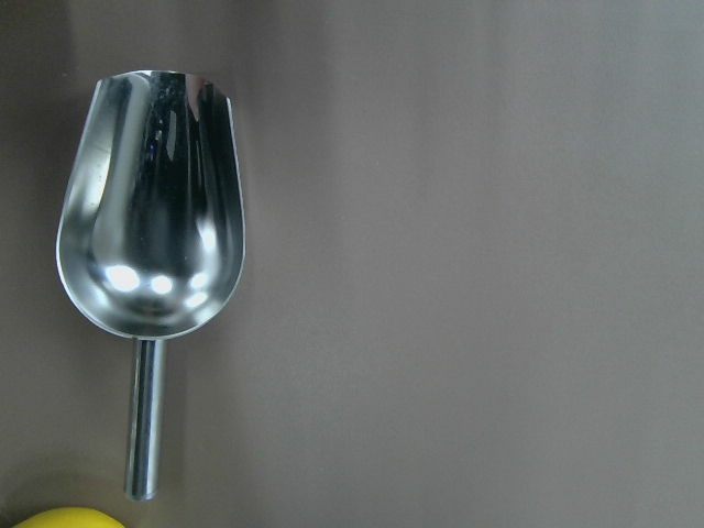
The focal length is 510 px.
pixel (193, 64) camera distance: 0.29 meters
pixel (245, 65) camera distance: 0.29 meters
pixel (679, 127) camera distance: 0.33 meters
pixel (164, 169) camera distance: 0.28 meters
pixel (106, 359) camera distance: 0.33 meters
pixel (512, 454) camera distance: 0.37 meters
